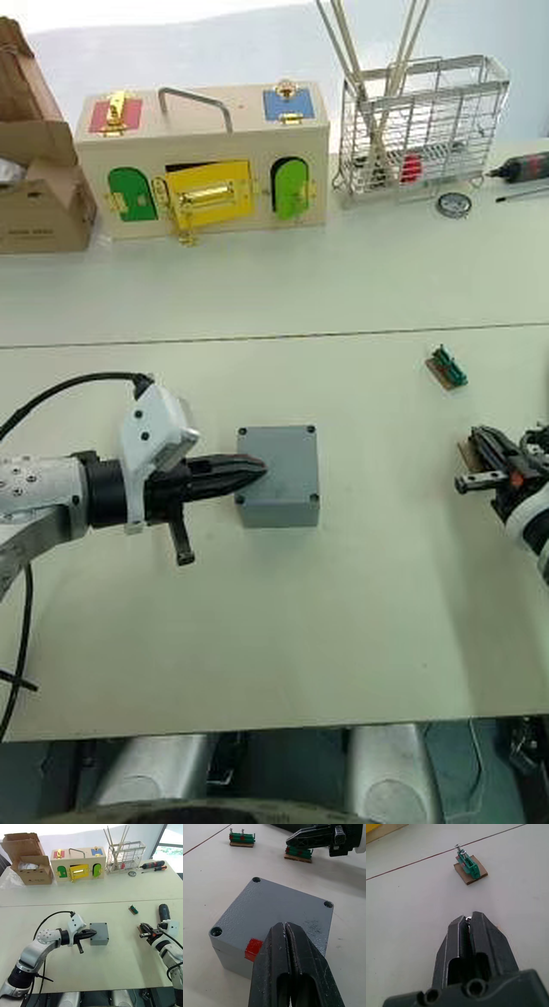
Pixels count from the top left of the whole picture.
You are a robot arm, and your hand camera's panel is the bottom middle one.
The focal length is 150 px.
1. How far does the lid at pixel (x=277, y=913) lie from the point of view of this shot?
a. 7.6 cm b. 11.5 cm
b
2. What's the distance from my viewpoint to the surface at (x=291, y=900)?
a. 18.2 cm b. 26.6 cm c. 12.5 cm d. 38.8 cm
c
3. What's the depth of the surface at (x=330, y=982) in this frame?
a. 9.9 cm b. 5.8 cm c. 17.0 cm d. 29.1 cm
b
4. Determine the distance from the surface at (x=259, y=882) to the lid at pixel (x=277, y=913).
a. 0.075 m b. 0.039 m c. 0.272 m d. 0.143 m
b
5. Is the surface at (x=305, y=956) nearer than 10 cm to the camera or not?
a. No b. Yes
b
